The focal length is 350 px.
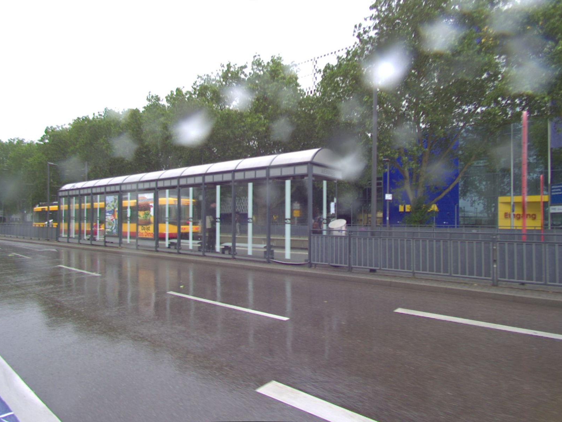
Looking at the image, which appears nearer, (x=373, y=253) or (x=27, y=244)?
(x=373, y=253)

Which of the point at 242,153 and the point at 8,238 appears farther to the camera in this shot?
the point at 242,153

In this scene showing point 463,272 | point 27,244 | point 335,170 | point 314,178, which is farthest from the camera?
point 27,244

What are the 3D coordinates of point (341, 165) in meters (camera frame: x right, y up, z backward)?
(1.76, 1.30, -10.44)

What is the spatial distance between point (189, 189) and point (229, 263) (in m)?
3.42

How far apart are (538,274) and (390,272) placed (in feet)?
8.38

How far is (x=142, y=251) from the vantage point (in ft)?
44.0

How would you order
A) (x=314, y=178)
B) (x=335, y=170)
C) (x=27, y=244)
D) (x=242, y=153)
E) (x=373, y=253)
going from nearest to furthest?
(x=373, y=253)
(x=335, y=170)
(x=314, y=178)
(x=27, y=244)
(x=242, y=153)

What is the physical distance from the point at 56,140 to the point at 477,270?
58.9m

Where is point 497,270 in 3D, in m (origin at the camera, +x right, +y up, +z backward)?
(3.93, -1.06, -6.70)

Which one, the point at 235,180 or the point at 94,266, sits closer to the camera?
the point at 235,180

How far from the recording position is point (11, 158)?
74.5m

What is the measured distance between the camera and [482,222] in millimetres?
50629

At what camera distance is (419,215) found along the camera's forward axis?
99.6ft

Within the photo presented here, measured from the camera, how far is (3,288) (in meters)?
7.11

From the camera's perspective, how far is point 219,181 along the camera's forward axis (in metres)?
11.0

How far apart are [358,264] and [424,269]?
1443 millimetres

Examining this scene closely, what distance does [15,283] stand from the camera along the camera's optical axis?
7.60 metres

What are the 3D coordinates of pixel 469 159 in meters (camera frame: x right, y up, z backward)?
(14.27, 3.79, -27.86)

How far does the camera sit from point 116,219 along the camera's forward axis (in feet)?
49.0

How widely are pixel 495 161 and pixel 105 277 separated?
1277 inches

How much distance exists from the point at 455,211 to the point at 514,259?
50444 millimetres

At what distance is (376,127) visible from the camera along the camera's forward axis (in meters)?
8.14
